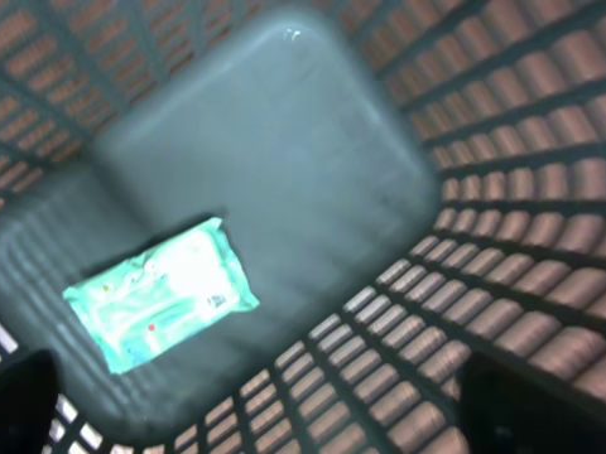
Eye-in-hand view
Ignoring sideways offset, the teal packet is ahead of the fingertips along the approach axis by 197 millimeters.
The side offset from the fingertips to the teal packet works out to 59 millimeters left.
